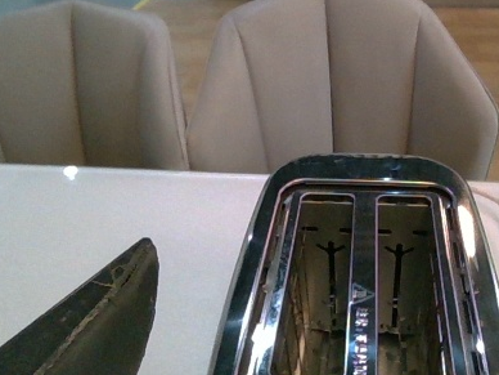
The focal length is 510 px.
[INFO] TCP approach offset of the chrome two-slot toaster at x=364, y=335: 10 centimeters.
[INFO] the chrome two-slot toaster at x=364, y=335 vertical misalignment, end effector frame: Down by 15 centimeters.
